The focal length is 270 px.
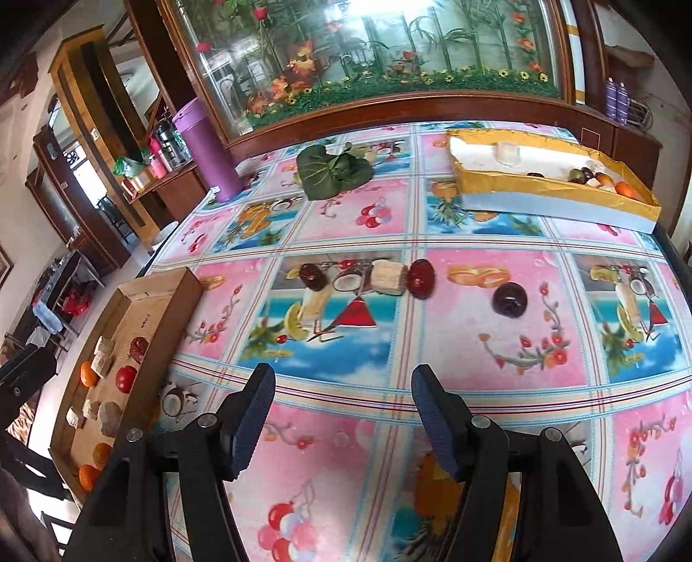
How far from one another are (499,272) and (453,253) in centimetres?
4.6

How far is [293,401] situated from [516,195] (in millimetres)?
273

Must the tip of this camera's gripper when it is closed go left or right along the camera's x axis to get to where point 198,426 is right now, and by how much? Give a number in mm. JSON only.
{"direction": "left", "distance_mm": 48}

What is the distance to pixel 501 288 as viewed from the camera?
0.166 m

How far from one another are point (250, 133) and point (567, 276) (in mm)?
1505

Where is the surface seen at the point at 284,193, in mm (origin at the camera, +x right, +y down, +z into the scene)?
(-95, -173, 404)

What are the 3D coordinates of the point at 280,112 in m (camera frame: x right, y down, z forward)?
(-0.312, -0.948, 1.087)

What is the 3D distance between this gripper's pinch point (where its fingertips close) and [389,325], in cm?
7.4

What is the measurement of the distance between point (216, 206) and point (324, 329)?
0.421m

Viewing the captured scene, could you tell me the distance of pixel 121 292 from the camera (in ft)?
1.076

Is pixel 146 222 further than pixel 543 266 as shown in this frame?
Yes

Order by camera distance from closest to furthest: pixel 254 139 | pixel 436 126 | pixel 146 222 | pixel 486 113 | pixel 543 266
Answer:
pixel 543 266 < pixel 436 126 < pixel 486 113 < pixel 254 139 < pixel 146 222

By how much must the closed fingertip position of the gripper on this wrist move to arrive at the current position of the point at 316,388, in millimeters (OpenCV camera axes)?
(-19, 26, 47)

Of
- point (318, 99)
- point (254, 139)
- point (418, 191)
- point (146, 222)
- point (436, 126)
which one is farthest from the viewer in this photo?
point (146, 222)

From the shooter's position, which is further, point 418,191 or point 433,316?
point 418,191

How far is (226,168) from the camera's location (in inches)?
17.20

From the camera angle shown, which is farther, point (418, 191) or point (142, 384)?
point (418, 191)

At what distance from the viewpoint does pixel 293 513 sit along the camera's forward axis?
122 mm

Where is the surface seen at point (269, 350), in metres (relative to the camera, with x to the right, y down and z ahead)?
(-0.060, 0.043, 0.209)

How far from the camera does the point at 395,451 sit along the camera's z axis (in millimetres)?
135

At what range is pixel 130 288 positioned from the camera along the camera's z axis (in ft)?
1.049

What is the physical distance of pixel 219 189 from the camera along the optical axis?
0.452 meters

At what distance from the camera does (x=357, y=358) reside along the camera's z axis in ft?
0.601

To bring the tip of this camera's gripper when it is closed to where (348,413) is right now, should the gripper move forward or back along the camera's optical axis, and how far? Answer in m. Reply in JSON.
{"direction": "forward", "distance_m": 0.030}

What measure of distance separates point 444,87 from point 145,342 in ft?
4.381

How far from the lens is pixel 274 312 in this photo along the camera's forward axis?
23.5 cm

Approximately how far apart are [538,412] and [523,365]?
0.114ft
